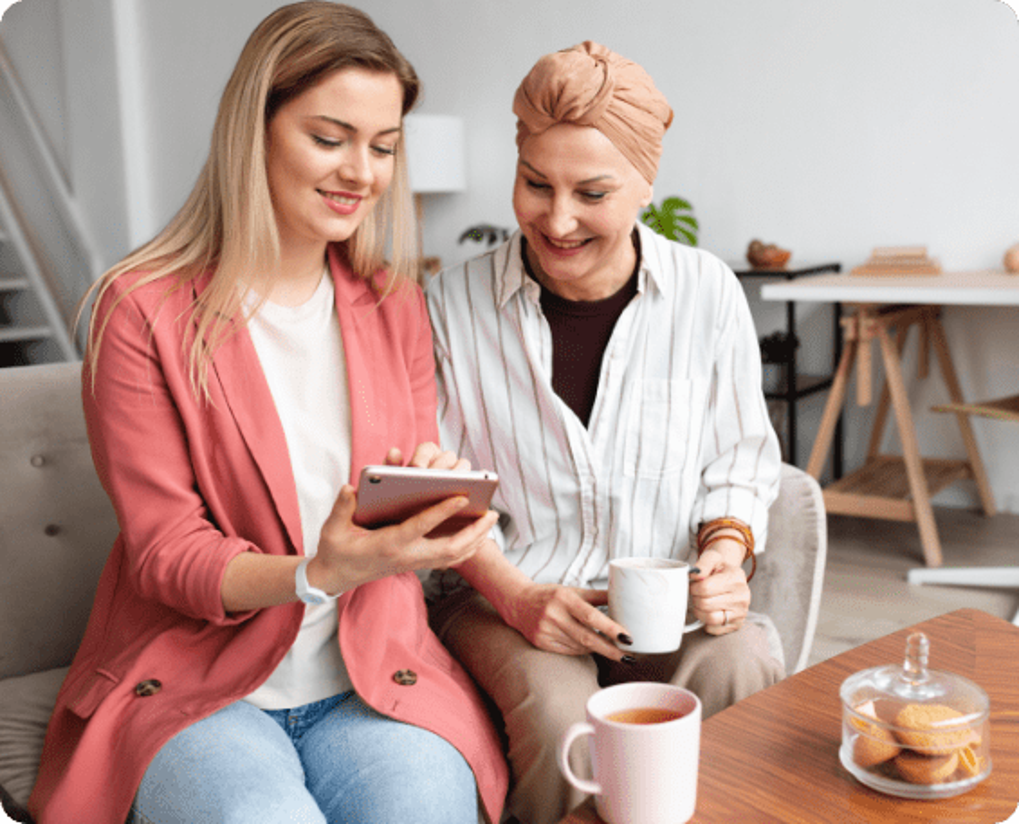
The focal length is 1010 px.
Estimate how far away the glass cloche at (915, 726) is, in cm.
79.8
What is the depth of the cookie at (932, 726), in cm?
78.9
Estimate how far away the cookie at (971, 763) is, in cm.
79.3
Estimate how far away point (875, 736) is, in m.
0.800
